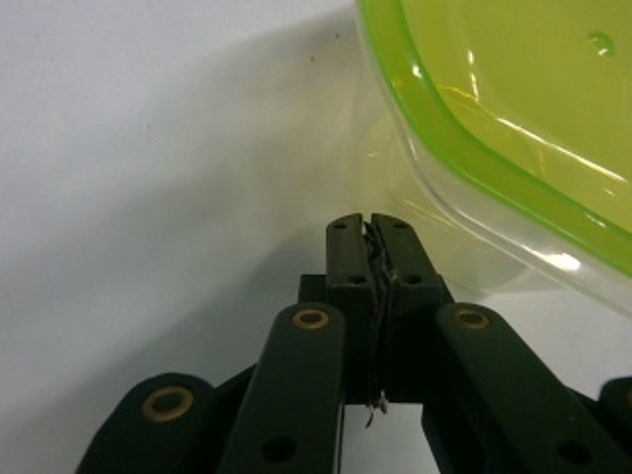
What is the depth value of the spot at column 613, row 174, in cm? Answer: 17.6 cm.
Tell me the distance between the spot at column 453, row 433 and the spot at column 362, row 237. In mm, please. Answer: 43 mm.
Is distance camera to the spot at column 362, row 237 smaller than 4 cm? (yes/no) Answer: No.
